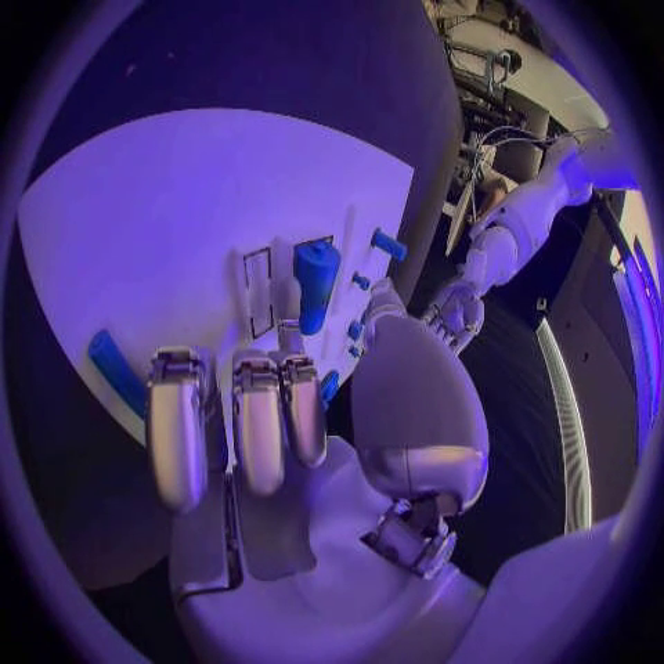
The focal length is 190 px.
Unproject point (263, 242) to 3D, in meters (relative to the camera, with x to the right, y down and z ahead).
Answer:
(-0.043, -0.047, 0.115)

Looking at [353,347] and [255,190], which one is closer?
[255,190]

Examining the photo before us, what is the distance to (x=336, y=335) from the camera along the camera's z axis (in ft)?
0.894

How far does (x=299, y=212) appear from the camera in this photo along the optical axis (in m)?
0.126

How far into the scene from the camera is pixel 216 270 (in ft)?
0.323

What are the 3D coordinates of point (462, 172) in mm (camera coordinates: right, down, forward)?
(998, -941, 977)

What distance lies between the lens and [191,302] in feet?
0.306

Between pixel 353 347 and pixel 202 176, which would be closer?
pixel 202 176

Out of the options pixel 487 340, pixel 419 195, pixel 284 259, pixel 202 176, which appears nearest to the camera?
pixel 202 176

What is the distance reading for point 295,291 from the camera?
6.34 inches

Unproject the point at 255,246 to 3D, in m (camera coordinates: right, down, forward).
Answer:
(-0.047, -0.044, 0.112)

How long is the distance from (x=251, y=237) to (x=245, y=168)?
35mm

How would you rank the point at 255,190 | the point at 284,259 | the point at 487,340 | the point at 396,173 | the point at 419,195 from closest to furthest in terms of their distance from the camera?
the point at 255,190 → the point at 284,259 → the point at 396,173 → the point at 419,195 → the point at 487,340

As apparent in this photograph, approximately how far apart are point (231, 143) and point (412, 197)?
306mm

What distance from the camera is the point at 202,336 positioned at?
109 millimetres

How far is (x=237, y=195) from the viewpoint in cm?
8.7

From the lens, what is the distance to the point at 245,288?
121 millimetres

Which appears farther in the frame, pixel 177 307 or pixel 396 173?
pixel 396 173

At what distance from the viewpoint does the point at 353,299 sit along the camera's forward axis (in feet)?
0.849

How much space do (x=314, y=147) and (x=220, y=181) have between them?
0.069m

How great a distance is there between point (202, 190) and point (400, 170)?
23.8 centimetres

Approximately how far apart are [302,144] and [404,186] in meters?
0.203

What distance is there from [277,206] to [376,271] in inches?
8.18
